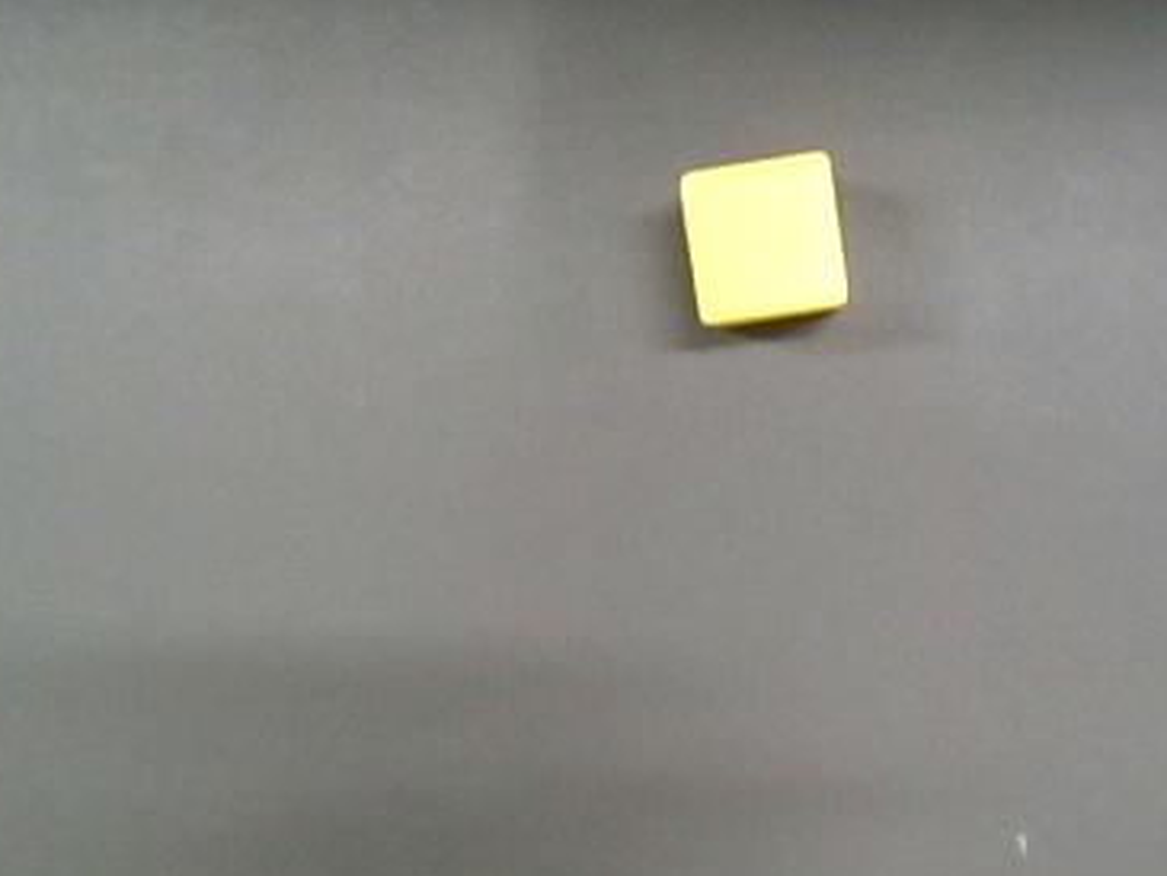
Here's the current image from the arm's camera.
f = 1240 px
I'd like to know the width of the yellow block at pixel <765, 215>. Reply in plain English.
I'd say 1.9in.
